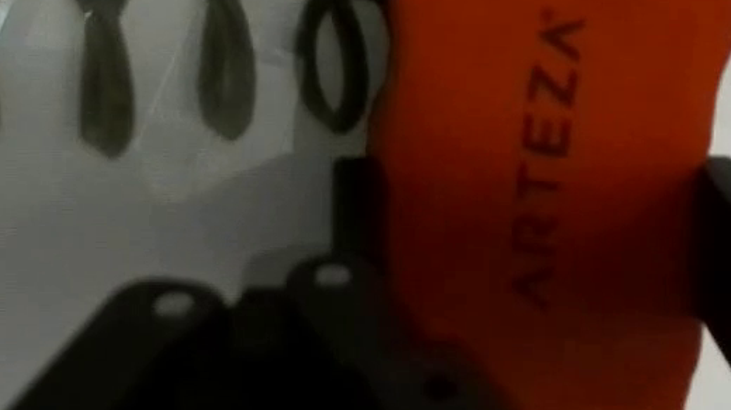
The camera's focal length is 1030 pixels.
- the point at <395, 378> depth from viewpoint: 99 millimeters
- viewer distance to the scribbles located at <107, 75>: 169 millimeters
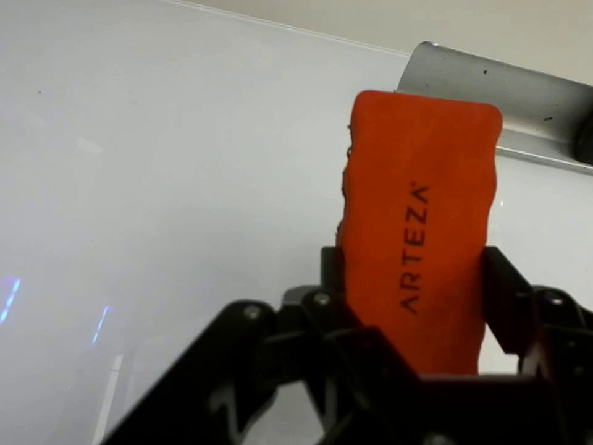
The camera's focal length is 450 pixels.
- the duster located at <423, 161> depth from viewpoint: 154 millimeters
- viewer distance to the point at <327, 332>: 105 millimeters
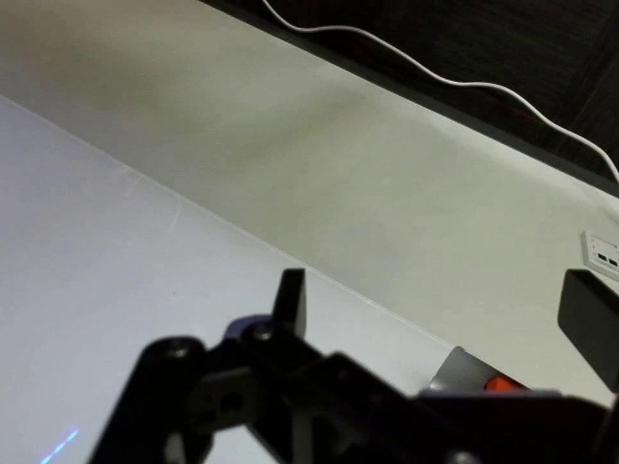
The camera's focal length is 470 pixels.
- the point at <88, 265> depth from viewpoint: 443 millimeters
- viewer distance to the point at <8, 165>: 509 millimeters
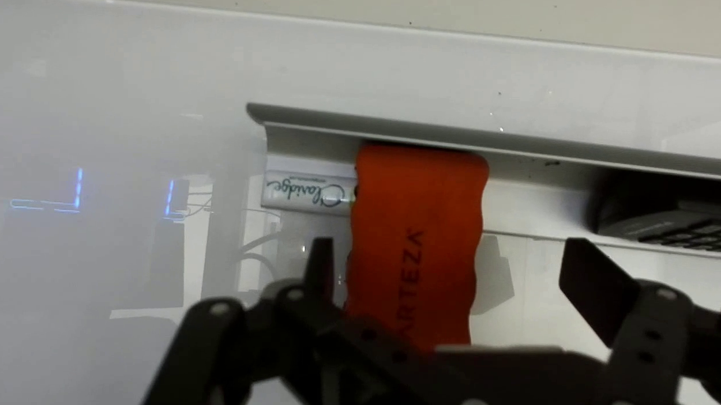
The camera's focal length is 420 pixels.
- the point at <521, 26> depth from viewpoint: 224 millimeters
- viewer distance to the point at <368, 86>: 219 millimeters
